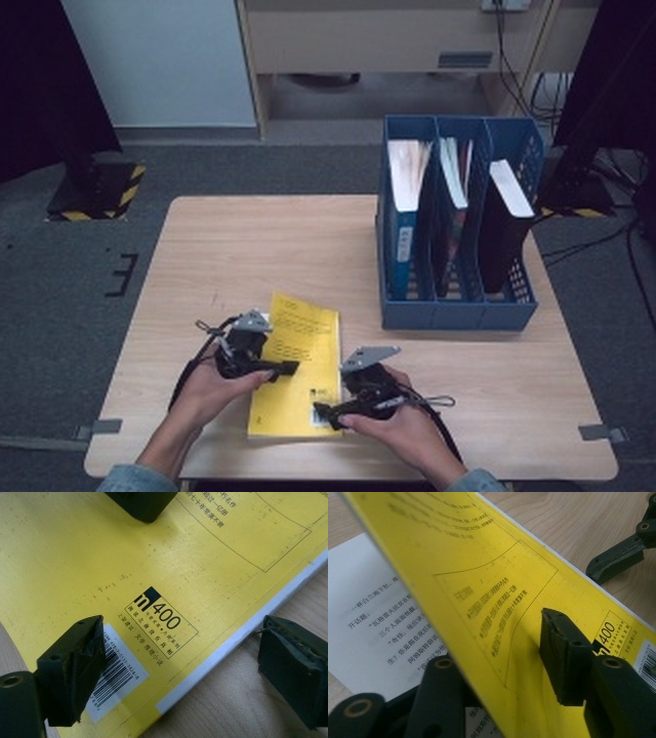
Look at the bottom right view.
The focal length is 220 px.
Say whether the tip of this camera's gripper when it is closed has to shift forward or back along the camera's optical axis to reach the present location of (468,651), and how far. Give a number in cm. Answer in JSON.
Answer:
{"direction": "back", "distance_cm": 3.1}

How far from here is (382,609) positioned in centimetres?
12.8

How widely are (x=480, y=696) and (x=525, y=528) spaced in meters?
0.15

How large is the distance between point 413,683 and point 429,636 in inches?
1.04

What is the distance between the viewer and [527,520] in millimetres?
188

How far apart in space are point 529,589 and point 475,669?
78mm

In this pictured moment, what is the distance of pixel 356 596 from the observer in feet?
0.42

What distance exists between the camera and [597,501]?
224 mm

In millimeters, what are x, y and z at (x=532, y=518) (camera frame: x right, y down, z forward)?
(35, -83, 190)

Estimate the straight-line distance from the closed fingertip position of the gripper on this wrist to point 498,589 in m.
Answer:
0.02

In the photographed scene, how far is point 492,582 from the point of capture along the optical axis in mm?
117

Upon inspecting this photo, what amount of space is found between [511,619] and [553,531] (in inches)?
4.61

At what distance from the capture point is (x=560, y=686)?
0.252 ft

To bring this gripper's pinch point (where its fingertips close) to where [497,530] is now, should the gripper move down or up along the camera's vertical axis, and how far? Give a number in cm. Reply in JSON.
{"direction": "up", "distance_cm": 6.8}

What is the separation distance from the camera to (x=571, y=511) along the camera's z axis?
0.680 feet

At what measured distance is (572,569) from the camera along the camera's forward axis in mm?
173

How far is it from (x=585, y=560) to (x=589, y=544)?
0.063ft

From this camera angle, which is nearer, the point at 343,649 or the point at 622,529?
the point at 343,649

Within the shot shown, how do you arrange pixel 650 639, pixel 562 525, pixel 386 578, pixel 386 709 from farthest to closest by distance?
pixel 562 525, pixel 650 639, pixel 386 578, pixel 386 709

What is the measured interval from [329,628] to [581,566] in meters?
0.18

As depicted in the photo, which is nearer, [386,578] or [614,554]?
[386,578]

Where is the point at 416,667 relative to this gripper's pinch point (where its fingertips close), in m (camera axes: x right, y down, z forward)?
(-0.050, 0.021, 0.007)

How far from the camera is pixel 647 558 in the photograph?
0.680ft

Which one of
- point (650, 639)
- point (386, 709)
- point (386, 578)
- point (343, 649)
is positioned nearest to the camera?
point (386, 709)

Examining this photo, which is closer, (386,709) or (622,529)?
(386,709)

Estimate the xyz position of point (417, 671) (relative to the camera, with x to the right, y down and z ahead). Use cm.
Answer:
(-4.0, 3.1, 12.0)

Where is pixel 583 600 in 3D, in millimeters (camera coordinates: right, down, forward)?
(64, -10, 155)
